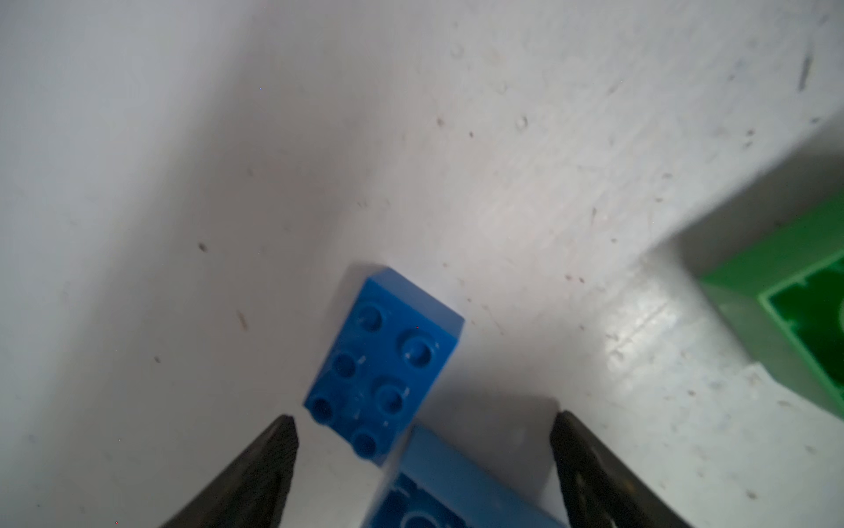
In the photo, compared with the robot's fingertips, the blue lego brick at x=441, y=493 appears lower.
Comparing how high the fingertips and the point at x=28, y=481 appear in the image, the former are higher.
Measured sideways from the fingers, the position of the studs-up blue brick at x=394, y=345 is 8 mm left.
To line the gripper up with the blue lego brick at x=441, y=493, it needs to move 6 mm right.
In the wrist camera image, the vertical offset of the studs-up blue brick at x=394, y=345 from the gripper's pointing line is 28 mm up.
